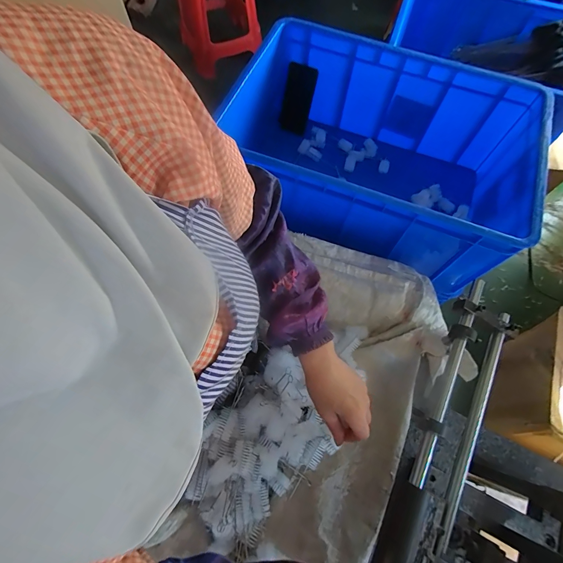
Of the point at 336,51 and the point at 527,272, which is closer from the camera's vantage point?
the point at 336,51

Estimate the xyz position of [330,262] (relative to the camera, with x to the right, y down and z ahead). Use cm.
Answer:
(9.4, -3.7, 61.9)

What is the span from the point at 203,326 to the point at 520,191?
703 millimetres

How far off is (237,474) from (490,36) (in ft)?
5.197

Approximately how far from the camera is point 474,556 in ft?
1.344

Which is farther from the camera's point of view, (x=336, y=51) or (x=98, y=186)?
(x=336, y=51)

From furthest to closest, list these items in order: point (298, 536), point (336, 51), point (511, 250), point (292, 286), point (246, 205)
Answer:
point (336, 51), point (511, 250), point (298, 536), point (292, 286), point (246, 205)

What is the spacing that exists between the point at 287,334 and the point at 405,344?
0.278 m

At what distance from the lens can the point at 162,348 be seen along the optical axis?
0.188m

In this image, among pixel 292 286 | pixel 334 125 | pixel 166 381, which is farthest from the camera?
pixel 334 125

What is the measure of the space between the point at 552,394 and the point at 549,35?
114.9cm

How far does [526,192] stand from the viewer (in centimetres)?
61.5

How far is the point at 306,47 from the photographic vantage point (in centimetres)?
78.9

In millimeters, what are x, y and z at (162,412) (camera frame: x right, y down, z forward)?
(-71, 79, 196)

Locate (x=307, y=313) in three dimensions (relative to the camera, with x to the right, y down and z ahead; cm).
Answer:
(3.2, 3.9, 39.3)

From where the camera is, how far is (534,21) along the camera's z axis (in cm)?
110.8

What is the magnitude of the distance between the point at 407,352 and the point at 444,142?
0.623 metres

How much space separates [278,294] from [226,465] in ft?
0.809

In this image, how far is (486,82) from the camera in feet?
2.345

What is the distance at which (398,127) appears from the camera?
2.888 ft

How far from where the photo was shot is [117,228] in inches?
6.42

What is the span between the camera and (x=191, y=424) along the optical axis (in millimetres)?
210

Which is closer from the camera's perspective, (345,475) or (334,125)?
(345,475)
